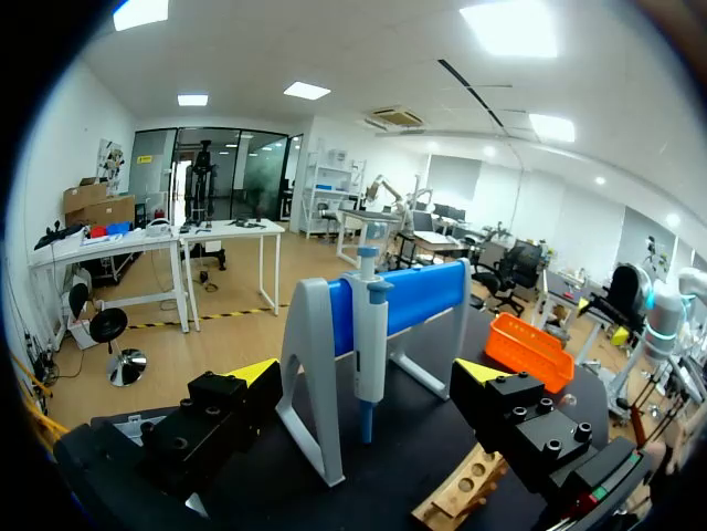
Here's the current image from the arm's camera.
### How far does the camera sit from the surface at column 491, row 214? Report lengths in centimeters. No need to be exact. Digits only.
474

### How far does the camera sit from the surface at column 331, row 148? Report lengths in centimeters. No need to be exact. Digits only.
435

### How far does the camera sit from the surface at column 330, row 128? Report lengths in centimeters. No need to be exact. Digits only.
416

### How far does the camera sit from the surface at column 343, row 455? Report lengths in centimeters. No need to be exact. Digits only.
28

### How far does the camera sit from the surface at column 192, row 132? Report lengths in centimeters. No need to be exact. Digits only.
337

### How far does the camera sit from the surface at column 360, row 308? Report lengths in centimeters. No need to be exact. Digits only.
19

